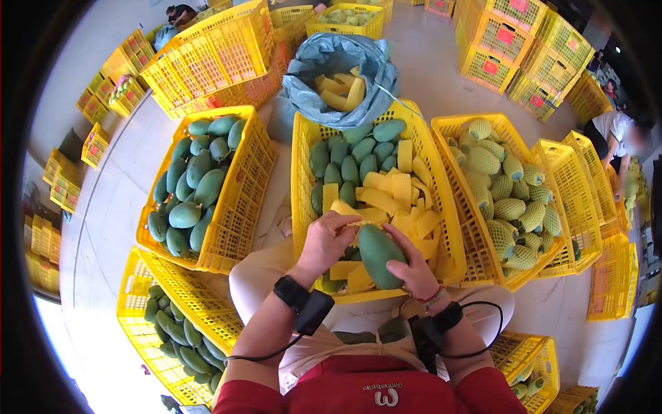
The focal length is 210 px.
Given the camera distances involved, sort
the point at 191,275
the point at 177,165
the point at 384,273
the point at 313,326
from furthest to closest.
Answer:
the point at 191,275, the point at 177,165, the point at 384,273, the point at 313,326

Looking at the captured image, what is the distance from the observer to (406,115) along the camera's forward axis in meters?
0.697

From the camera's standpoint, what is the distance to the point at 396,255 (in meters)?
0.322

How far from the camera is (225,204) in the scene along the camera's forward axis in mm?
579

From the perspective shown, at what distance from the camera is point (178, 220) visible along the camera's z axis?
46.3 cm

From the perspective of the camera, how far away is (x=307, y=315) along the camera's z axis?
0.257 m

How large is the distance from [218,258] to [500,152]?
1026 millimetres

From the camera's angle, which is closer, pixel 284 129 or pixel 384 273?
pixel 384 273

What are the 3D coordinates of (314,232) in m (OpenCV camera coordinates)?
(-0.048, 0.038, 0.323)

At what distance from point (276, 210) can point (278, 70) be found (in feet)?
2.926

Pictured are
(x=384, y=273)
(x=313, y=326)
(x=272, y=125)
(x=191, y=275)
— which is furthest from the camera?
(x=272, y=125)

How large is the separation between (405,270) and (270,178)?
75.8cm

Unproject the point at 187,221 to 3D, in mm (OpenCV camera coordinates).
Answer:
(-447, 36, 473)

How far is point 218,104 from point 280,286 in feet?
3.176

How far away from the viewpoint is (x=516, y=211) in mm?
526

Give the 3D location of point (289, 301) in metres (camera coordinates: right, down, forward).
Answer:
(-0.082, 0.134, 0.277)

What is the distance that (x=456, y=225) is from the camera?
0.501 metres

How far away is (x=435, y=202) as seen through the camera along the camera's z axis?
608 millimetres

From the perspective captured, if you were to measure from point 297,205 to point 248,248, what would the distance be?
408 mm

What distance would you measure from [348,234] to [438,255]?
38.9 centimetres

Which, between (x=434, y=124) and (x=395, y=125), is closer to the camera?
(x=434, y=124)

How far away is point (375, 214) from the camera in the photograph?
60.9 centimetres

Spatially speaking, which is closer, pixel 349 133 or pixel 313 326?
pixel 313 326
